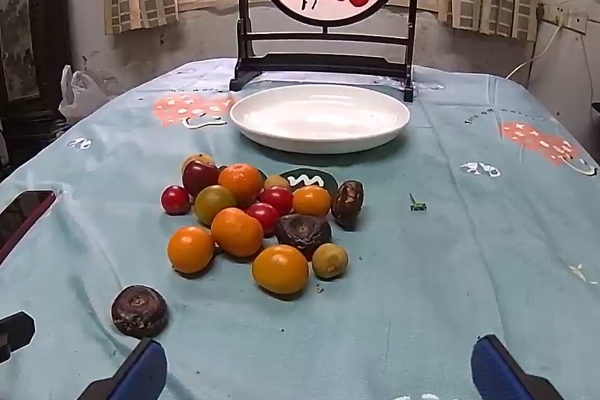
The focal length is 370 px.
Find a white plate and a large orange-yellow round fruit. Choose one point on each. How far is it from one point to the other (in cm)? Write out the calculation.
White plate: pixel (304, 117), depth ~ 54.5 cm
Large orange-yellow round fruit: pixel (281, 270), depth ~ 26.0 cm
Offset across the image ~ 20.8 cm
Depth offset = 54.5 - 26.0 = 28.5 cm
Distance = sqrt(offset across the image**2 + depth offset**2) = sqrt(20.8**2 + 28.5**2) = 35.3 cm
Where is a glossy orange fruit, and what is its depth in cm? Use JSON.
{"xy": [192, 243], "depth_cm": 27.7}
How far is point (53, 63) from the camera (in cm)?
120.9
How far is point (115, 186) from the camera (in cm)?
39.8
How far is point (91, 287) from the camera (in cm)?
26.3
